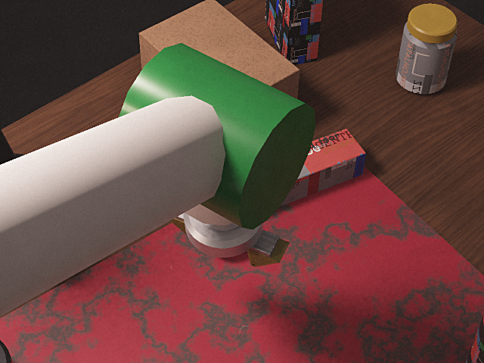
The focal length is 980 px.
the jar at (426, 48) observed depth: 111 cm.
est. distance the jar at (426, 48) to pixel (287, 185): 42 cm.
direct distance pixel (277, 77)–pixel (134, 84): 37 cm.
